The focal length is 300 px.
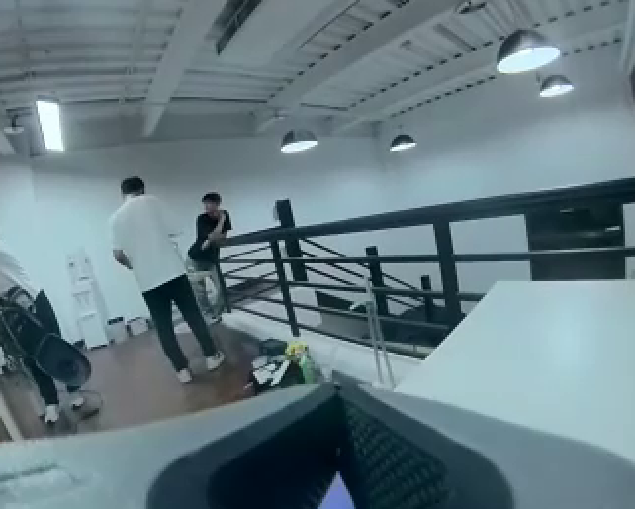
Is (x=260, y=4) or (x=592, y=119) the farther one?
(x=592, y=119)

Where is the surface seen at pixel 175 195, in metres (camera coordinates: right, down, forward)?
(-2.181, -0.891, 4.359)

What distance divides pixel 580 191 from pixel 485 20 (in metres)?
3.660

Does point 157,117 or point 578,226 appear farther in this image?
point 578,226

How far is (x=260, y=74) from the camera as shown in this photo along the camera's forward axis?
3651 mm

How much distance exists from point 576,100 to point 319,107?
4.675 metres

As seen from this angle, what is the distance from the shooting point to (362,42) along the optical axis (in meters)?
2.982

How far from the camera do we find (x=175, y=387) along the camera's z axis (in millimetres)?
2389

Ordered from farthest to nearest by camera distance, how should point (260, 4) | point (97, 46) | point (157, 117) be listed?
point (157, 117), point (97, 46), point (260, 4)

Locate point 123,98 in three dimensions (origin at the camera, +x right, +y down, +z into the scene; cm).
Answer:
(-250.2, -196.3, 325.1)

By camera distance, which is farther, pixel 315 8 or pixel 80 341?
pixel 80 341

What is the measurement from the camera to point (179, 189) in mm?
4381

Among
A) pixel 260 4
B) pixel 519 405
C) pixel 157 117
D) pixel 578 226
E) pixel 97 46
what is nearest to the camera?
pixel 519 405

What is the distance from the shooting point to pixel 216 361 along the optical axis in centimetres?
254.2

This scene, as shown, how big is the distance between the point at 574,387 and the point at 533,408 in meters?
0.074

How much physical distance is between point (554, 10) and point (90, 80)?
5.621 metres

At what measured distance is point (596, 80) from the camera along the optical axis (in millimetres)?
3438

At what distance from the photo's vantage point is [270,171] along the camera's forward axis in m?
5.248

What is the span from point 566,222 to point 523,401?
6.272m

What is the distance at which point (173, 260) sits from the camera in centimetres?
232.2

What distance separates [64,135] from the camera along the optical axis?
330.0cm

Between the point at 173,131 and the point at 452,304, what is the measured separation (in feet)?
15.171

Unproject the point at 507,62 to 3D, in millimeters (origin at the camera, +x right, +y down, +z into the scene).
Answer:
(1444, -1479, 1815)
